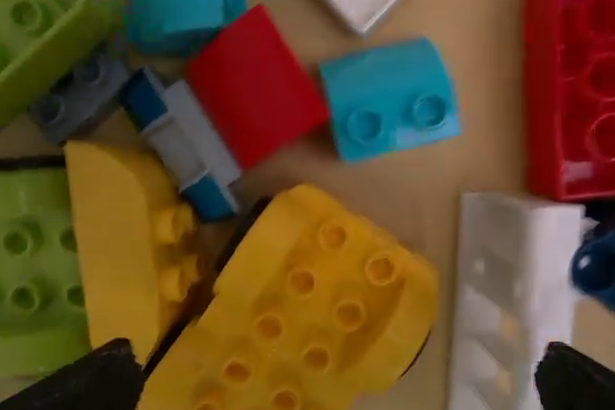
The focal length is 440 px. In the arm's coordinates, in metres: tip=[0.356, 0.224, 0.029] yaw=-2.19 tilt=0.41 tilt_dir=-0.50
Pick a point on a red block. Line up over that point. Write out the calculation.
Red block: at (607, 73)
Going straight down, the gripper lands at: (341, 324)
Offset right in the image ≈ 0.073 m
Offset up in the image ≈ 0.069 m
Image right, in the arm's axes = (cos(yaw), sin(yaw)) = (cos(-2.19), sin(-2.19)) = (-0.580, -0.814)
Image up, in the arm's axes = (-sin(yaw), cos(yaw)) = (0.814, -0.580)
Move = offset right · image right + offset up · image up = 0.073 · (-0.580, -0.814) + 0.069 · (0.814, -0.580) = (0.014, -0.099) m
New position = tip + move = (0.356, 0.224) + (0.014, -0.099) = (0.370, 0.125) m
Length of the move = √(0.014² + (-0.099)²) = 0.100 m
Lined up already (within 0.02 m)? 0.100 ≥ 0.02, so no
